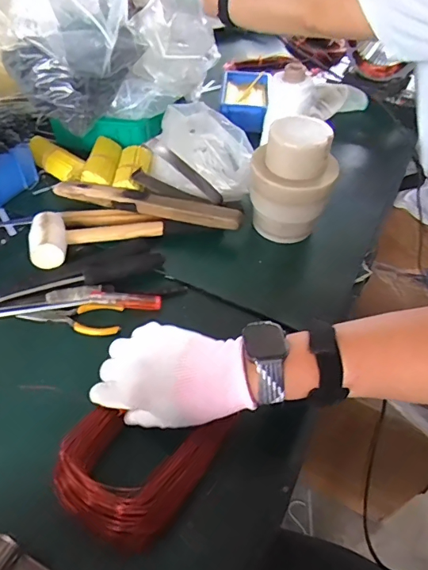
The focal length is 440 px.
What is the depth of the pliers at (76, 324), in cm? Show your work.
Opposite edges: (21, 319), (118, 326)
Real size parallel to the image plane ≈ 11.4 cm
Size in pixels = sqrt((118 - 21)^2 + (326 - 319)^2) = 97 px
Depth = focal length * real size / size in pixels = 440 * 11.4 / 97 = 51.7 cm
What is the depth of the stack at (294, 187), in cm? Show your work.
Opposite edges: (319, 119), (264, 238)
Real size parallel to the image plane ≈ 17.3 cm
Size in pixels = sqrt((319 - 264)^2 + (238 - 119)^2) = 131 px
Depth = focal length * real size / size in pixels = 440 * 17.3 / 131 = 58.1 cm
